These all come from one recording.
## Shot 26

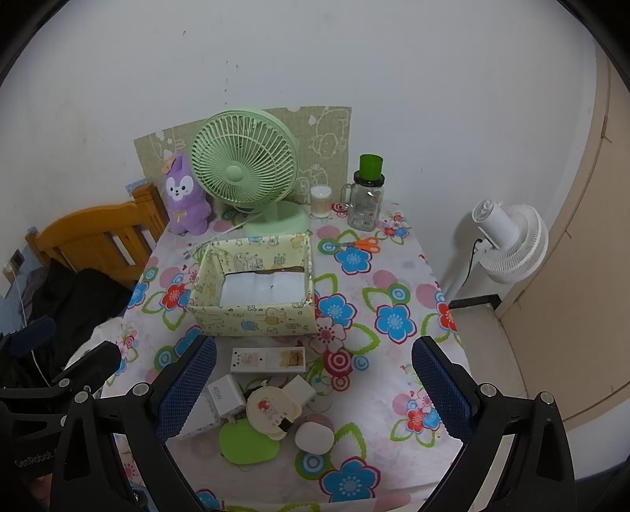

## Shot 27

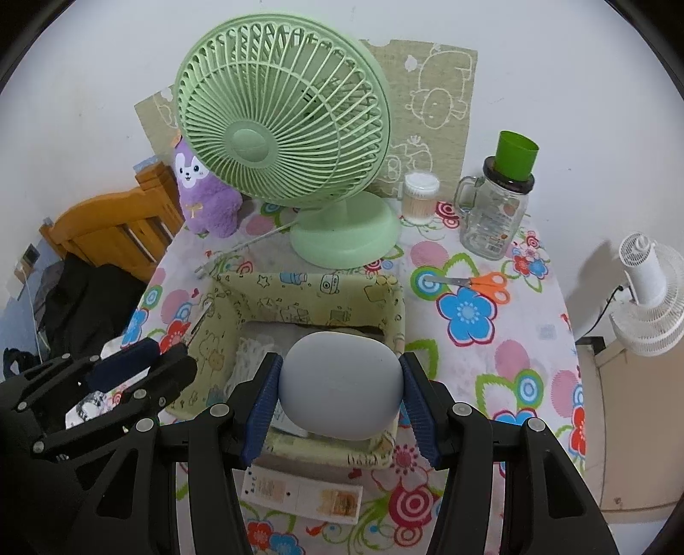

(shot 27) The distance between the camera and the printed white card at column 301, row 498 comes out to 7.7 in.
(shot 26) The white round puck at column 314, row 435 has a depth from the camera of 11.2 in.
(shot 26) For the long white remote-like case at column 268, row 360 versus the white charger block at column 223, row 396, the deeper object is the long white remote-like case.
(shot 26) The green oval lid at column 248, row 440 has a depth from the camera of 11.1 in.
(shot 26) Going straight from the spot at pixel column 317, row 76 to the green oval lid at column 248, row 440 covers 28.4 in.
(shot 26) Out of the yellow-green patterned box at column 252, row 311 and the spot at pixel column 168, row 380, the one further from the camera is the yellow-green patterned box at column 252, row 311.
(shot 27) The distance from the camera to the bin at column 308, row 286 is 9.7 in.
